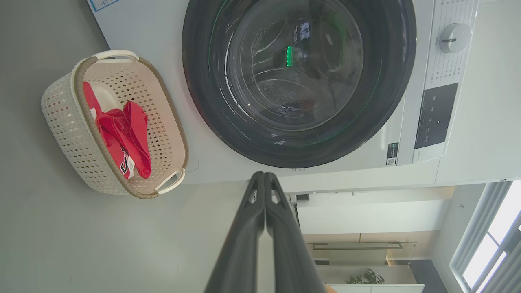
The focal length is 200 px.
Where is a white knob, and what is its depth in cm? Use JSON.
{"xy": [455, 37], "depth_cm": 39.9}
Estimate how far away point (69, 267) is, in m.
0.384
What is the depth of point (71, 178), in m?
0.397
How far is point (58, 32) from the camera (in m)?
0.368
